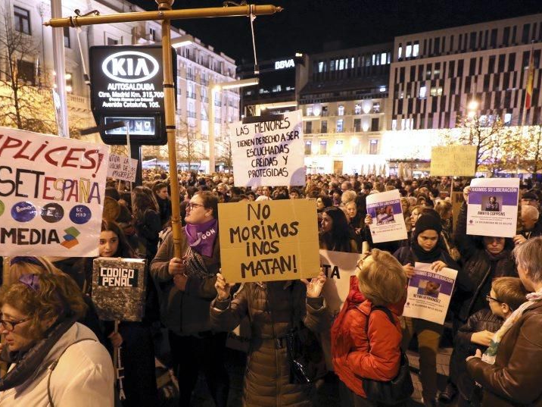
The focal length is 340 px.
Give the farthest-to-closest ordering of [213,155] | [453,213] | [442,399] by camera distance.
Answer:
1. [213,155]
2. [453,213]
3. [442,399]

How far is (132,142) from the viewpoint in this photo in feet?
24.9

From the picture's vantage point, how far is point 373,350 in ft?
7.21

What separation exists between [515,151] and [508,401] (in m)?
36.2

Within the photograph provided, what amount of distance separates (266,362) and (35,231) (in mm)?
1889

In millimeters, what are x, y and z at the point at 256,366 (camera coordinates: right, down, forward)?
(-107, 1259, 2627)

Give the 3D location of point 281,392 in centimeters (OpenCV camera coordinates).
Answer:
(8, 144, 259)

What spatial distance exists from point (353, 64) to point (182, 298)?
6666 centimetres

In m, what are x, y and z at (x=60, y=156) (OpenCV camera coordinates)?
(-1.46, -0.32, 2.37)

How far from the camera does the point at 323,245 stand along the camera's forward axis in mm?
4240

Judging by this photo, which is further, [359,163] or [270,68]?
[270,68]

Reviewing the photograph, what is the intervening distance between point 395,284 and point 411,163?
5338cm

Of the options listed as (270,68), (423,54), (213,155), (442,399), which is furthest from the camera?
(270,68)

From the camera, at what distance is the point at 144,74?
23.2 feet

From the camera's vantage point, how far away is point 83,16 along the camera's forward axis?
9.47ft

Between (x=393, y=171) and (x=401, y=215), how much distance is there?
53.3 m

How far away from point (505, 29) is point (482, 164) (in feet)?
88.2

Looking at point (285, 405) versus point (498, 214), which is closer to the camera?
point (285, 405)

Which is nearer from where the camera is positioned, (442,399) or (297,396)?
(297,396)

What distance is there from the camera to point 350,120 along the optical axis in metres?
57.3

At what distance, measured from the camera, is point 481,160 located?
3562 centimetres

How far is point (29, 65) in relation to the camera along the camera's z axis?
1025 inches

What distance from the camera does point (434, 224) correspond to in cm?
336
